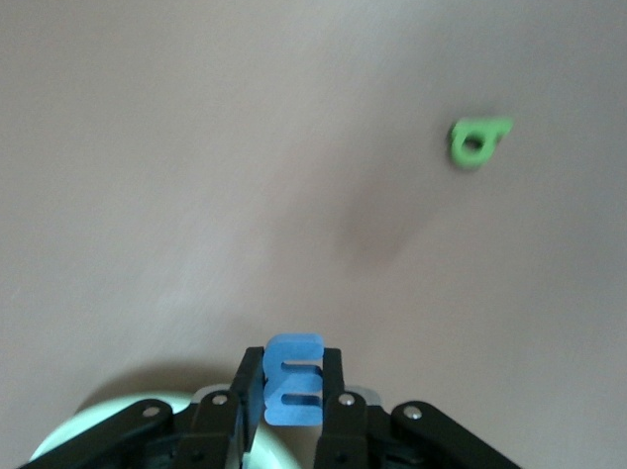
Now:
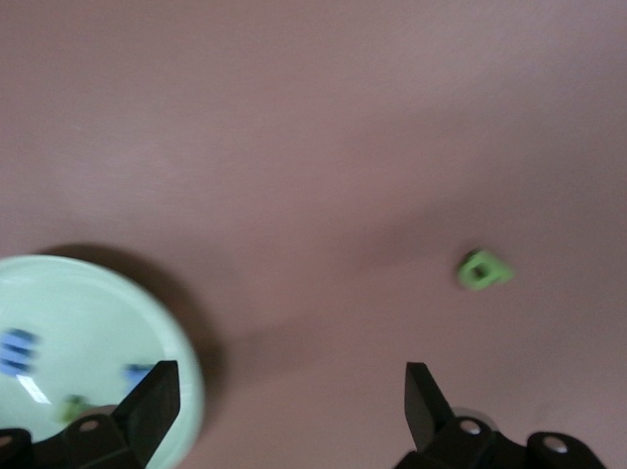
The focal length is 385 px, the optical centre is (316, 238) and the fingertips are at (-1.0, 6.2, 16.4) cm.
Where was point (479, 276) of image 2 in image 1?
[478, 146]
